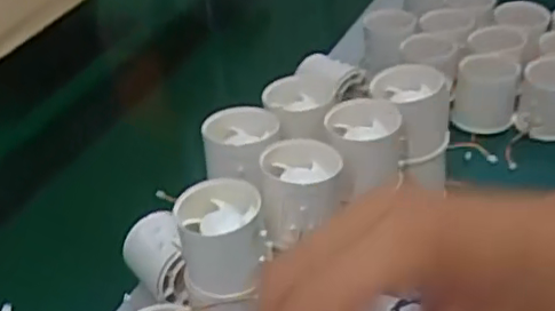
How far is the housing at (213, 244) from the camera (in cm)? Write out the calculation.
Edges: (218, 178), (218, 296)
Real size ≈ 7.1 cm
Apparent size = 296 − 178 = 118 px
Focal length ≈ 680 px
Depth = focal length × real size ÷ apparent size = 680 × 7.1 ÷ 118 = 40.9 cm
